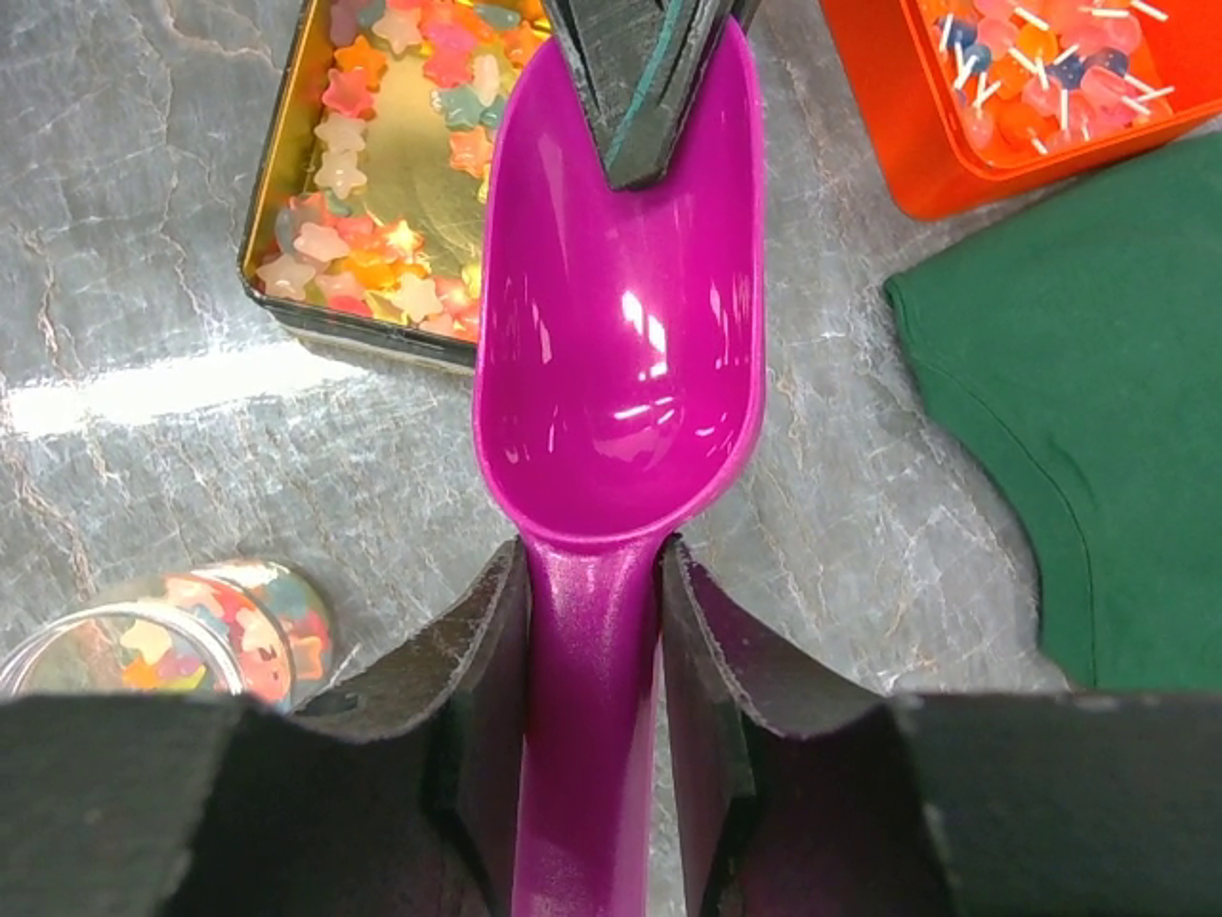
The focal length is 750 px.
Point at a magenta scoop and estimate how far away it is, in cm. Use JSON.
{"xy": [621, 363], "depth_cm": 16.4}
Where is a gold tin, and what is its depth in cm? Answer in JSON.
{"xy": [254, 230], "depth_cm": 28.0}
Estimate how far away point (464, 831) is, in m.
0.069
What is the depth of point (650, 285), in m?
0.164
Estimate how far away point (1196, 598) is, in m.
0.373
